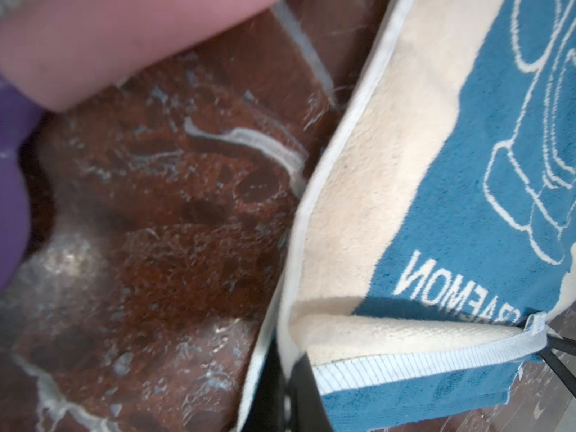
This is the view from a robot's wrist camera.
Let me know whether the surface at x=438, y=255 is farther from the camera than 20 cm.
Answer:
No
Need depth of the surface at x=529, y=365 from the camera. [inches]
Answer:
12
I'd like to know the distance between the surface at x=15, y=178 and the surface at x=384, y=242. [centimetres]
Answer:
13
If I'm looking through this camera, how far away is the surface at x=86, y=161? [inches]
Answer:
3
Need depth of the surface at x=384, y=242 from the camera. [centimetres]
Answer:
12
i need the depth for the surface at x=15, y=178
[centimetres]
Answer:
6
